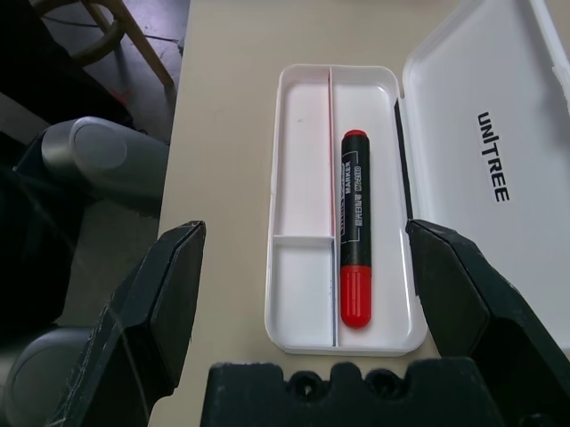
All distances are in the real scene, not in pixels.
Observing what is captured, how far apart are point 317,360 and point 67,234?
315 millimetres

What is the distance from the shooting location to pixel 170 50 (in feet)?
4.12

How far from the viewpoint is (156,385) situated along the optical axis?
85 millimetres

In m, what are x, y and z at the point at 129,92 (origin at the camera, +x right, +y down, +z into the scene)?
(-0.506, -0.407, 1.185)

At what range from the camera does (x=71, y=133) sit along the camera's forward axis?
1.228ft

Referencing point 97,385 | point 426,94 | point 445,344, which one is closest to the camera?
point 97,385

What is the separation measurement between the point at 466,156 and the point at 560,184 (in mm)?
53

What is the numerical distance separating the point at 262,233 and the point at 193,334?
70 millimetres

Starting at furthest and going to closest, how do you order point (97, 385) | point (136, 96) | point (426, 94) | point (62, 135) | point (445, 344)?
point (136, 96) → point (62, 135) → point (426, 94) → point (445, 344) → point (97, 385)

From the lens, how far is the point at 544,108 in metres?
0.16

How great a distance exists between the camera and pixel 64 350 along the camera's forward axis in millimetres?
316

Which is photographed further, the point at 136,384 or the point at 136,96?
the point at 136,96

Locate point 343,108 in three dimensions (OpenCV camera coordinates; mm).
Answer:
(45, -73, 248)

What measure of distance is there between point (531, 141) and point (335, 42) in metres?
0.17

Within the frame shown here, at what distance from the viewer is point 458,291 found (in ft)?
0.29

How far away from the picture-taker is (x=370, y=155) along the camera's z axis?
23.1cm

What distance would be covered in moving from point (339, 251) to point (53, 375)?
0.914ft

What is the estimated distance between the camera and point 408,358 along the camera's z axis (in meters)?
0.19

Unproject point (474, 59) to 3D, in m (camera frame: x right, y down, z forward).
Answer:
(0.113, -0.089, 0.201)

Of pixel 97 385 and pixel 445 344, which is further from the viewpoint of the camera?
pixel 445 344

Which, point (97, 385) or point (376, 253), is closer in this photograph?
point (97, 385)

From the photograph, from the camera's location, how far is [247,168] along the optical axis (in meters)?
0.24

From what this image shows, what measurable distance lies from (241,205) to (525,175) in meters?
0.15
